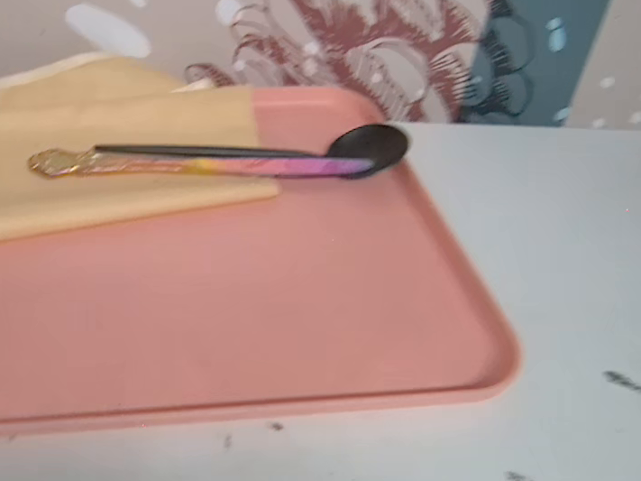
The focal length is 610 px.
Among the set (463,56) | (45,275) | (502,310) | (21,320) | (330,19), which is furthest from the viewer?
(463,56)

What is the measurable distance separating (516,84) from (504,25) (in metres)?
0.049

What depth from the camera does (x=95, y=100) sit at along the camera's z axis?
41.4 centimetres

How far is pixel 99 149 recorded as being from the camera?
38.7 cm

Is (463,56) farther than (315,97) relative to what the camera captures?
Yes

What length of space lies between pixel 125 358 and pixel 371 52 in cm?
31.1

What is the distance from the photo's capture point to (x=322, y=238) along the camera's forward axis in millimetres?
380

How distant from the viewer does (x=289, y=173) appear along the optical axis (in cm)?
41.2

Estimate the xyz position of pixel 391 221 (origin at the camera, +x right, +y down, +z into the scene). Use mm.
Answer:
(39, -10, 404)

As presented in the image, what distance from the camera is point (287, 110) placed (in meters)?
0.474

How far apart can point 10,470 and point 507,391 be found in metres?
0.238

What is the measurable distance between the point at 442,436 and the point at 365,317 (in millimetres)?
69

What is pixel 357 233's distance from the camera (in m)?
0.390

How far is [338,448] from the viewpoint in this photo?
0.282 m

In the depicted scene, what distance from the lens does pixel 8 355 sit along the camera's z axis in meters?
0.269

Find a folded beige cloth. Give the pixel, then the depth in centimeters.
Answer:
[37,202], 33.9 centimeters

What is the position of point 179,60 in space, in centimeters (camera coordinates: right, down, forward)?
(-10.9, -12.9, 46.4)

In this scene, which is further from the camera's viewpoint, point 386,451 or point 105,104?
point 105,104

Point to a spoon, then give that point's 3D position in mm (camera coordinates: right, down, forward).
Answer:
(224, 161), at (-64, -48, 403)
